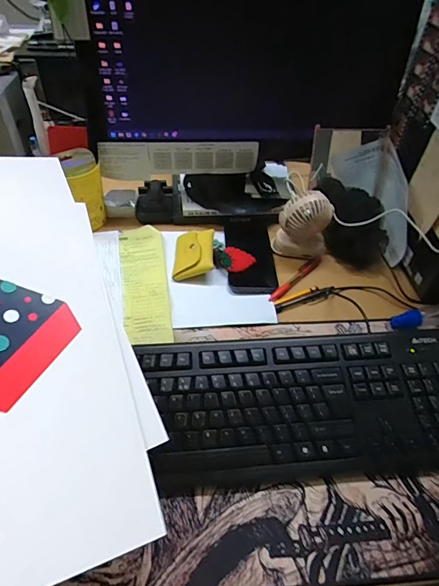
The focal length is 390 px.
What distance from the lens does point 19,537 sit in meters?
0.255

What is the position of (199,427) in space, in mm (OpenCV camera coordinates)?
(-20, 138, 403)

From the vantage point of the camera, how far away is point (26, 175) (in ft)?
1.295

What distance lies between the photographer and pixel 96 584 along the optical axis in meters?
0.337

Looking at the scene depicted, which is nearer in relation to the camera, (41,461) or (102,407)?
(41,461)

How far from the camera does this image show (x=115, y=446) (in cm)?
30.9

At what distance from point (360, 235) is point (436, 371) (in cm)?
25.1

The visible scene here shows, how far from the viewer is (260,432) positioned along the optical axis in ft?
1.331

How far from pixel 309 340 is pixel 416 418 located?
0.139 m

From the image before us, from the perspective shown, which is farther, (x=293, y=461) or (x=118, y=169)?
(x=118, y=169)

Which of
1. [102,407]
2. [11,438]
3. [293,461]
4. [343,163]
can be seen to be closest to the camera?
[11,438]

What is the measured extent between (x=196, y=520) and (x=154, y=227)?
1.473 feet

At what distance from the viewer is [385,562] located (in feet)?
1.172

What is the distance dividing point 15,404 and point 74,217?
0.190 metres

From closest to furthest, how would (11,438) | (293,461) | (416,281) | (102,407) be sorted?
(11,438), (102,407), (293,461), (416,281)

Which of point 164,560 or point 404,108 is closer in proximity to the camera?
point 164,560

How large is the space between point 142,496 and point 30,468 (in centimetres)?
8.4

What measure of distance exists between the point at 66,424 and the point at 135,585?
161mm

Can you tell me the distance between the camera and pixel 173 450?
0.393 m

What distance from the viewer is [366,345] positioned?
461mm

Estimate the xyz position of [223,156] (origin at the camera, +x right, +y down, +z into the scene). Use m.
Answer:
(0.007, -0.227, 0.652)

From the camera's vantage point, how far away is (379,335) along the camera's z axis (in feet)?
1.548

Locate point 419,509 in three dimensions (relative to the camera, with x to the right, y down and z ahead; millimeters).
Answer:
(201, 217, 392)
